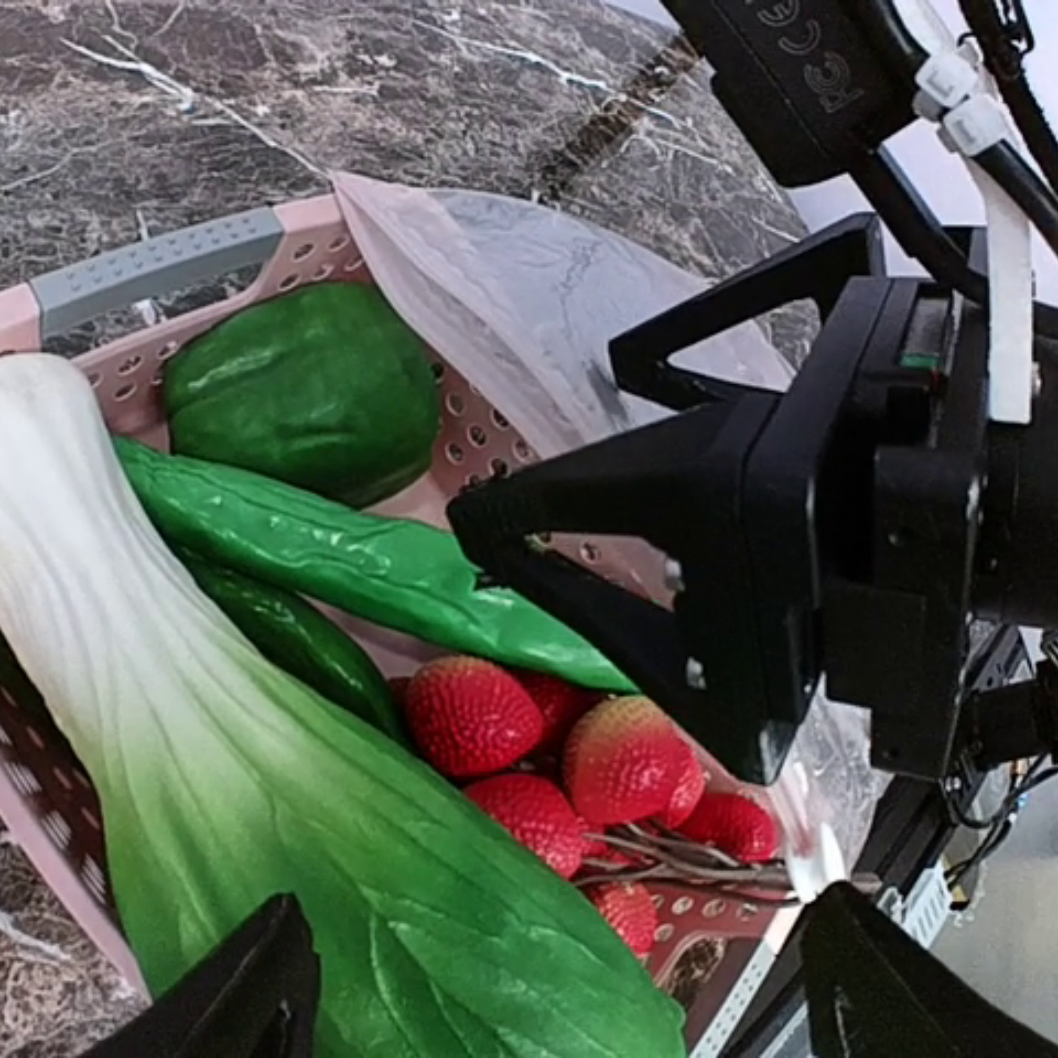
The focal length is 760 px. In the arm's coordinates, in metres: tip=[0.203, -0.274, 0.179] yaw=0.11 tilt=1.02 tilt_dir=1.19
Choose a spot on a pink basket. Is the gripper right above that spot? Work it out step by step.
Pink basket: at (47, 836)
Spot straight below the gripper: (408, 911)
Error right in the picture ≈ -0.066 m
Error up in the picture ≈ 0.006 m
Picture right, in the arm's axes = (cos(yaw), sin(yaw)) = (cos(0.11), sin(0.11)) = (0.994, 0.110)
Picture up, in the arm's axes = (-sin(yaw), cos(yaw)) = (-0.110, 0.994)
Move = error right · picture right + error up · picture up = -0.066 · (0.994, 0.110) + 0.006 · (-0.110, 0.994) = (-0.066, -0.001) m
Target = tip + move = (0.203, -0.274) + (-0.066, -0.001) = (0.137, -0.275) m
Distance to move = √((-0.066)² + (-0.001)²) = 0.066 m
Lined up (within 0.02 m)? 0.066 ≥ 0.02, so no
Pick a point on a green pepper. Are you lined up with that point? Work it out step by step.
Green pepper: at (400, 574)
Spot straight below the gripper: (408, 911)
Error right in the picture ≈ 0.019 m
Error up in the picture ≈ 0.088 m
Picture right, in the arm's axes = (cos(yaw), sin(yaw)) = (cos(0.11), sin(0.11)) = (0.994, 0.110)
Picture up, in the arm's axes = (-sin(yaw), cos(yaw)) = (-0.110, 0.994)
Move = error right · picture right + error up · picture up = 0.019 · (0.994, 0.110) + 0.088 · (-0.110, 0.994) = (0.009, 0.090) m
Target = tip + move = (0.203, -0.274) + (0.009, 0.090) = (0.212, -0.184) m
Distance to move = √(0.009² + 0.090²) = 0.090 m
Lined up (within 0.02 m)? 0.090 ≥ 0.02, so no
